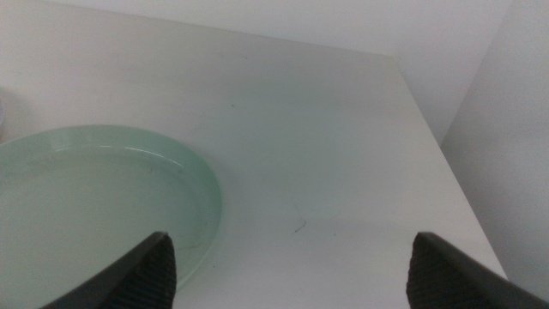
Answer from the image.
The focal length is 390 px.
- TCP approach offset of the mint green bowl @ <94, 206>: 6.0 inches
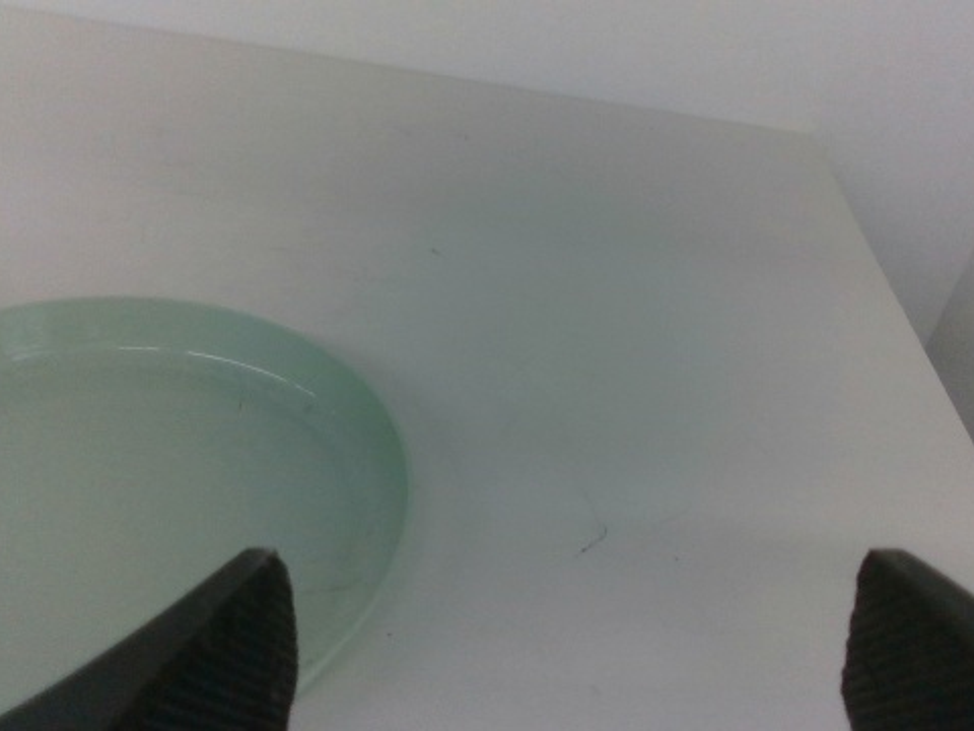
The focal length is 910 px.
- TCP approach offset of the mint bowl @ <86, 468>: 6.3 inches
